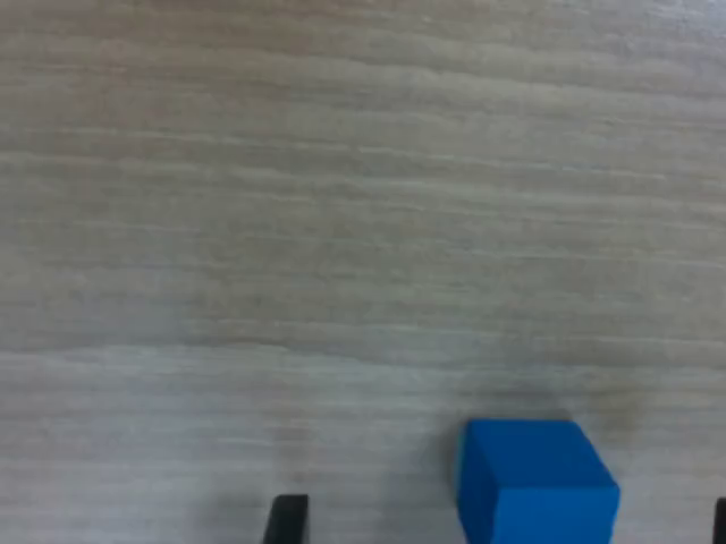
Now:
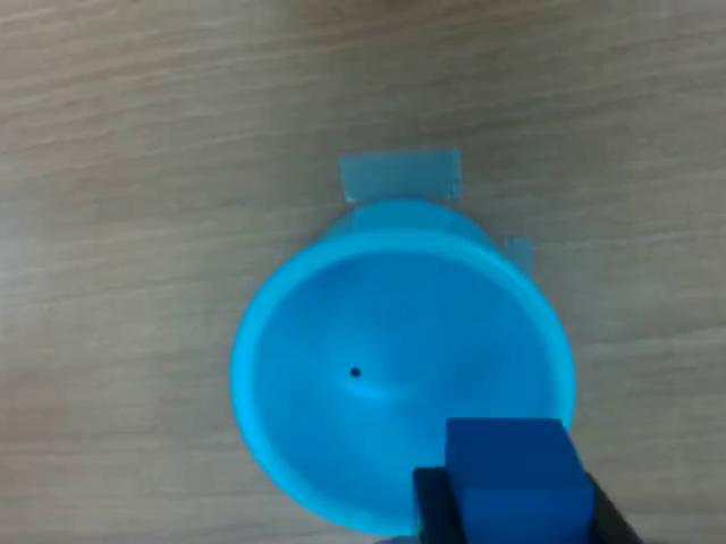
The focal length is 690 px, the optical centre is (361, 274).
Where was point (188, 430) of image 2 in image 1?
out of view
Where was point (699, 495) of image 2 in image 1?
out of view
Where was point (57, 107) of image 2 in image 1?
out of view
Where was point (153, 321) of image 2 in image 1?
out of view
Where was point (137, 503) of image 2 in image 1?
out of view
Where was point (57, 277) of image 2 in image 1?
out of view
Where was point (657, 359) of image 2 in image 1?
[19, 393]
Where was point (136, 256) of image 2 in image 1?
out of view
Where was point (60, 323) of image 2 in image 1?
out of view
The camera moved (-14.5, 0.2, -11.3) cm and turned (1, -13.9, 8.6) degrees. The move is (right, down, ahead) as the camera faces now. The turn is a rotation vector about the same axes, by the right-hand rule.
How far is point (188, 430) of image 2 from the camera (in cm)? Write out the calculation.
Same point in image 1: out of view, so can't triangulate
Estimated depth ≈ 30.0 cm
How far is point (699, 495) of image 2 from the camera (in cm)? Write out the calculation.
Same point in image 1: out of view, so can't triangulate
Estimated depth ≈ 28.9 cm
